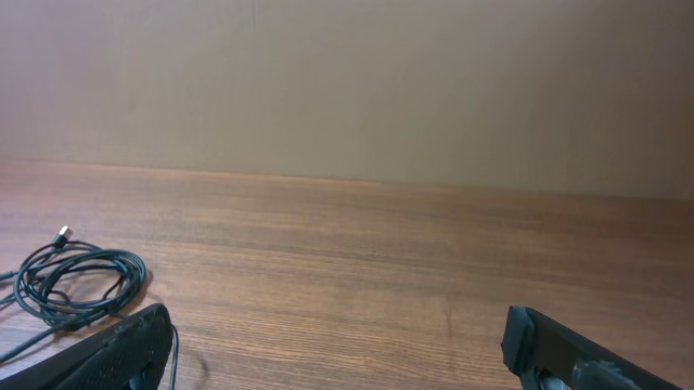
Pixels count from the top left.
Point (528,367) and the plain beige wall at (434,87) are 51.3 cm apart.
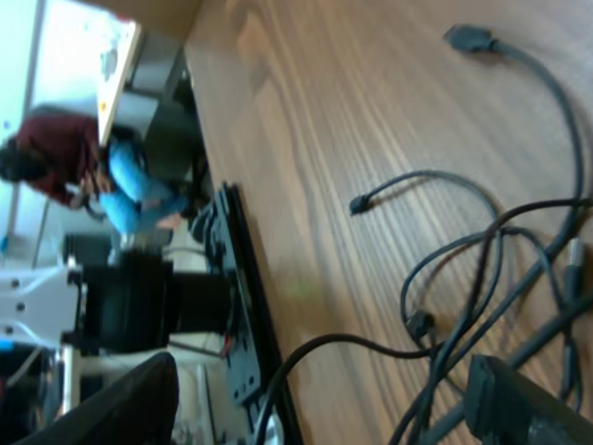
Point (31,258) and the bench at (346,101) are 367.1 cm apart.
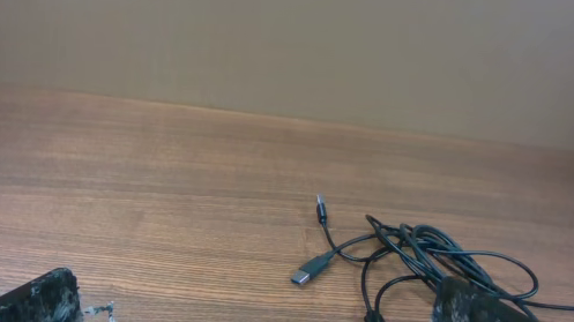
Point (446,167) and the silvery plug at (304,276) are 33.4 cm apart.
